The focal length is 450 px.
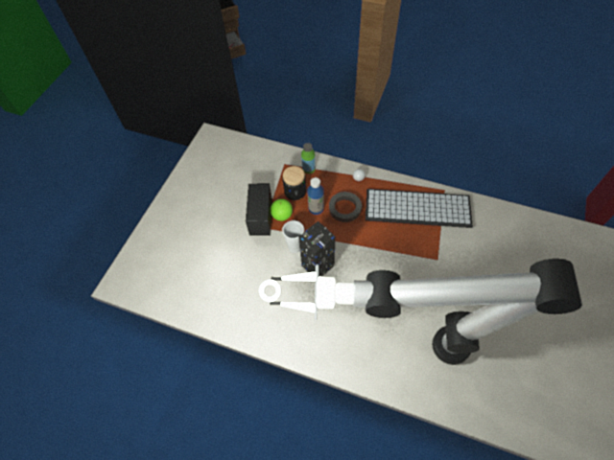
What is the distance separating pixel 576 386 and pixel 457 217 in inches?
23.70

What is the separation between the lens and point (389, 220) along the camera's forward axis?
154.2 centimetres

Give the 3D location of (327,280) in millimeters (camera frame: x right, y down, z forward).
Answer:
(49, 119, 1074)

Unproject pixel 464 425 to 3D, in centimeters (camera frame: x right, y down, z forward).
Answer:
(42.3, 52.3, 121.6)

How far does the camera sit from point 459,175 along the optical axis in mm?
2653

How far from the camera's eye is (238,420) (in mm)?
2001

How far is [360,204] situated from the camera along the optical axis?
5.141ft

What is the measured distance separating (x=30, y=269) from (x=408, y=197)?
6.710ft

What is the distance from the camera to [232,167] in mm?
1704

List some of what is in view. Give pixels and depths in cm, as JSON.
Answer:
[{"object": "bottle", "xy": [316, 196], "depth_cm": 148.9}, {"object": "box", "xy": [317, 249], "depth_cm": 129.0}, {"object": "cup", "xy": [293, 232], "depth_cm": 148.3}]

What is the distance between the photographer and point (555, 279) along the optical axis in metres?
0.904

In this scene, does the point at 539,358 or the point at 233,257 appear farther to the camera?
the point at 233,257

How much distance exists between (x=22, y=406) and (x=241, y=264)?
1.402 meters

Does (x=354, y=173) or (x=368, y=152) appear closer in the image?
(x=354, y=173)

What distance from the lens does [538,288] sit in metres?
0.920

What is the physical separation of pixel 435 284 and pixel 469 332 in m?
0.231

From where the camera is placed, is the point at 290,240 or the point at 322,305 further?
the point at 290,240

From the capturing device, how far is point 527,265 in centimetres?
145.1
